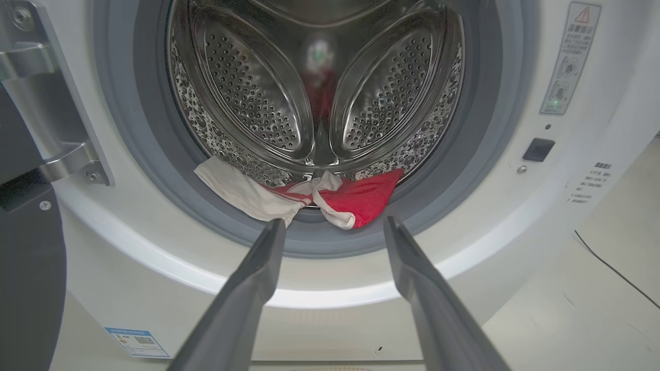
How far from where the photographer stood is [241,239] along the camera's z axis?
25.7cm

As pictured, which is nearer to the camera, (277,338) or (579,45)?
(579,45)

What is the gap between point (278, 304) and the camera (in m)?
0.28

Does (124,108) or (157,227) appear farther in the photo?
(157,227)

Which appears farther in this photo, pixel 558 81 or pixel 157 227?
pixel 157 227

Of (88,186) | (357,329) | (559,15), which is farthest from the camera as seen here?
(357,329)

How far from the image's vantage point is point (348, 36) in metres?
0.41

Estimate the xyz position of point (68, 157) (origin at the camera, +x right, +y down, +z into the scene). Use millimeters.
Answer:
(-183, -27, 167)

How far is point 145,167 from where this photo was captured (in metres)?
0.20

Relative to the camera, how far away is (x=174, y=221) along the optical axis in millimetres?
235

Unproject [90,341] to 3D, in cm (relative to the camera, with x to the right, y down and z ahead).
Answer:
(-39.7, 24.0, 39.3)

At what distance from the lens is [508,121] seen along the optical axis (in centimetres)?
17.8

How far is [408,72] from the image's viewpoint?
441 millimetres

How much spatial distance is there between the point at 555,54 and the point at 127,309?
467 millimetres

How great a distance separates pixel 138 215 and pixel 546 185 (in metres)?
0.35

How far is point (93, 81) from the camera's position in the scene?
0.16 m

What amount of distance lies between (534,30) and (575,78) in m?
0.05

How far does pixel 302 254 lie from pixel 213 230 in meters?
0.09

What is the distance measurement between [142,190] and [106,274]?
11.3 cm

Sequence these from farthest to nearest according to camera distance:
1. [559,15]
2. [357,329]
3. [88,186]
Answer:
1. [357,329]
2. [88,186]
3. [559,15]

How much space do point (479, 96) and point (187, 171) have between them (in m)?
0.25

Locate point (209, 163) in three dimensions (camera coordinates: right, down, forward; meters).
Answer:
(-0.126, -0.034, 0.261)

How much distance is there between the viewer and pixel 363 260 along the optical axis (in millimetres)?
250
